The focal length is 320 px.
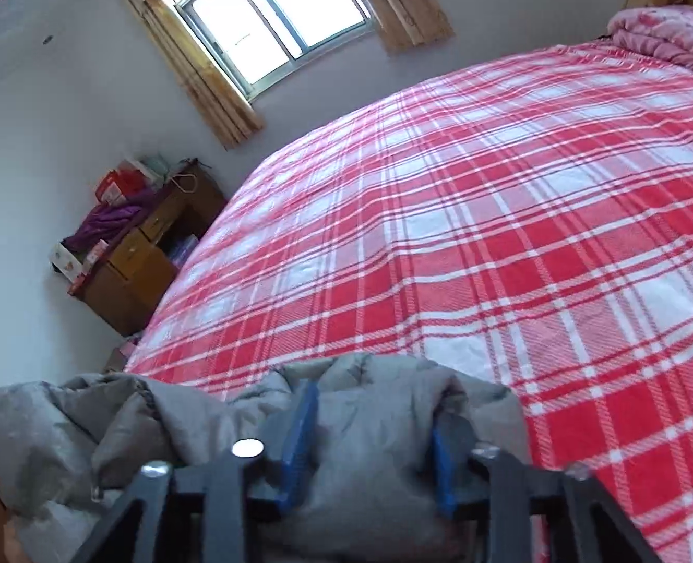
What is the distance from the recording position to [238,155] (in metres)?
2.023

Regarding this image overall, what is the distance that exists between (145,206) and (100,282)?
0.496m

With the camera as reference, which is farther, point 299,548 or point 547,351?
point 547,351

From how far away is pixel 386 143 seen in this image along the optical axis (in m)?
0.560

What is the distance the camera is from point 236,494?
6.3cm

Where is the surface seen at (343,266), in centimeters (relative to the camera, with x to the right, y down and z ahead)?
(-0.4, -1.6, 33.1)

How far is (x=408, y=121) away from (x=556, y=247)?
50.7 centimetres

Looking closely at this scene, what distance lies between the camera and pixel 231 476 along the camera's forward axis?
6.9cm

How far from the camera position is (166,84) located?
1.664 m

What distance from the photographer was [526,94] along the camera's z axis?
0.455 metres

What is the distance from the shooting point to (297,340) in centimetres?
28.6

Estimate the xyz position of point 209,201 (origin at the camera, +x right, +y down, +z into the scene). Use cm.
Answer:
(-96.1, -57.2, 206.5)

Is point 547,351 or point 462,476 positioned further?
point 547,351

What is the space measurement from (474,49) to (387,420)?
202.9 cm

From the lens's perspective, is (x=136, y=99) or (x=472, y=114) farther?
(x=136, y=99)

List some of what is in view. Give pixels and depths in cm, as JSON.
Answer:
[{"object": "grey jacket", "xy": [374, 421], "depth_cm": 10.7}]

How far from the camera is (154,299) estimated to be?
1483 mm

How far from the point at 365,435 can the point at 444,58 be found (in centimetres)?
200.2
